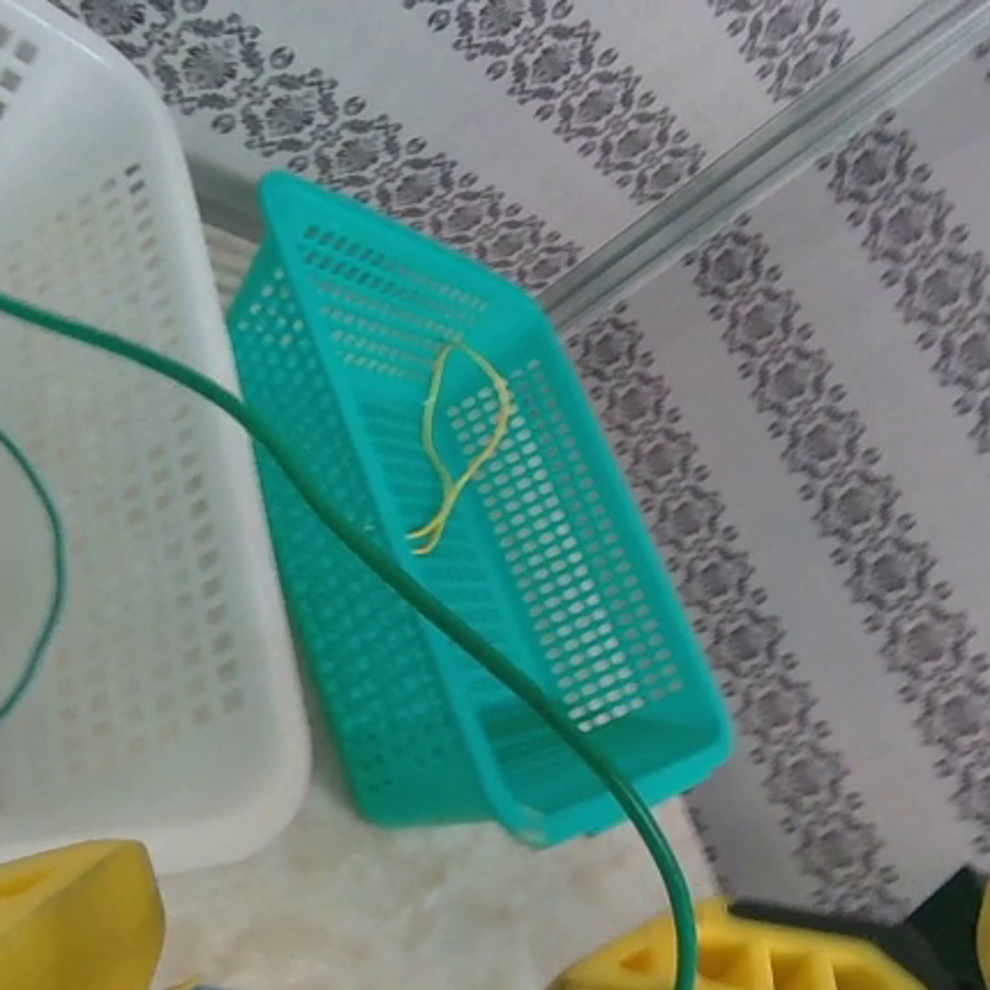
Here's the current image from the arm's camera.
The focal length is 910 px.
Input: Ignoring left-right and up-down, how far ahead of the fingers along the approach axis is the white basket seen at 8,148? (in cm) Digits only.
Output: 35
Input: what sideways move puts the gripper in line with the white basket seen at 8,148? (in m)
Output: left 0.24
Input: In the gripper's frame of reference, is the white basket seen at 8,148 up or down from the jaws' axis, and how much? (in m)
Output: up 0.06
